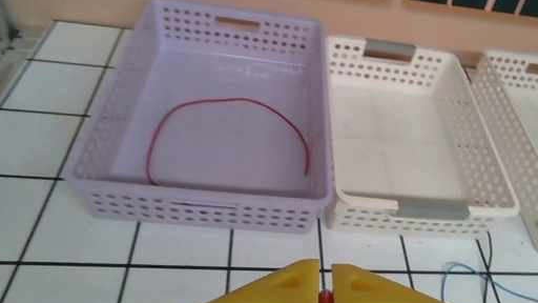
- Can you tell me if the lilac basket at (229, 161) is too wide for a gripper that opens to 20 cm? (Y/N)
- Y
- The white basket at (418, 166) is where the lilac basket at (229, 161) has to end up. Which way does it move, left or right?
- right
